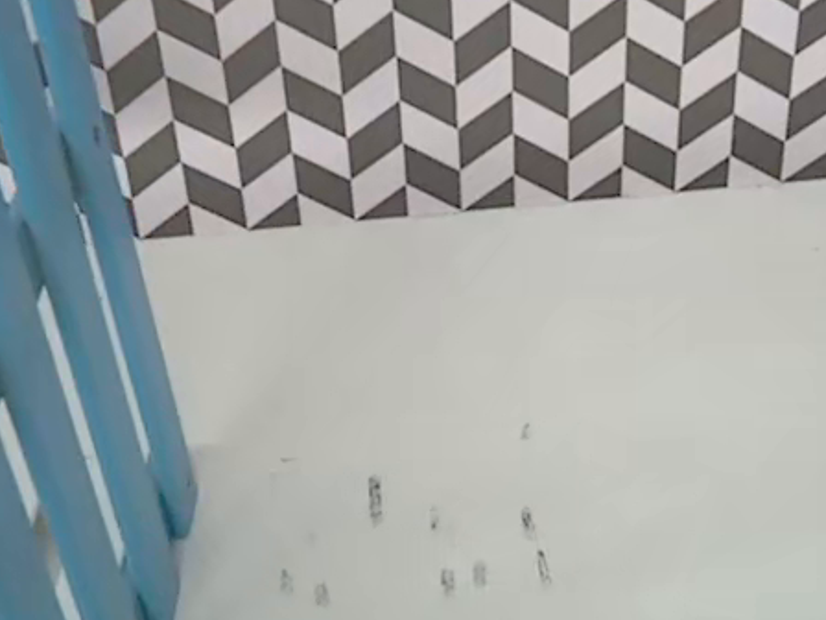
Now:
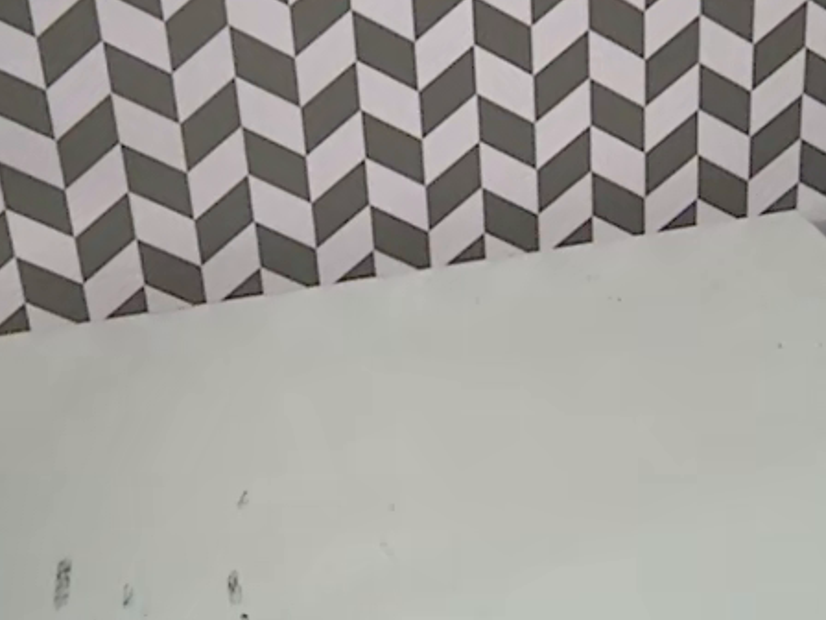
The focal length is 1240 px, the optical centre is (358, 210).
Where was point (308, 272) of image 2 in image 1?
[560, 183]
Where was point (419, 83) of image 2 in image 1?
[686, 14]
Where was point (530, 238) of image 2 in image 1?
[775, 165]
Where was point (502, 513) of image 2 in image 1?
[761, 468]
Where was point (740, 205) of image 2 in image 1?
out of view
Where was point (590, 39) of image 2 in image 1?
out of view
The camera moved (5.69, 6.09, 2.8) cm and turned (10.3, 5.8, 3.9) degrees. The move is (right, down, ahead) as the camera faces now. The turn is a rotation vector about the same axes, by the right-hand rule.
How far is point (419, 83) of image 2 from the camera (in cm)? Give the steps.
Same point in image 1: (686, 14)
Lens distortion: small, but non-square pixels can throw off triangulation
Depth ≈ 51.5 cm
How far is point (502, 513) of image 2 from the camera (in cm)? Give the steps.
Same point in image 1: (761, 468)
Lens distortion: small, but non-square pixels can throw off triangulation
Depth ≈ 38.2 cm
